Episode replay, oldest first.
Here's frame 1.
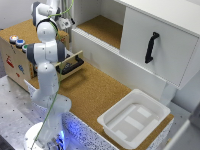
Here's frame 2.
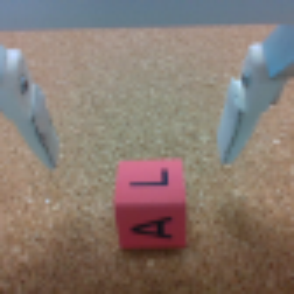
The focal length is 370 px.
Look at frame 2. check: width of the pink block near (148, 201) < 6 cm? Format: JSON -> {"result": true}
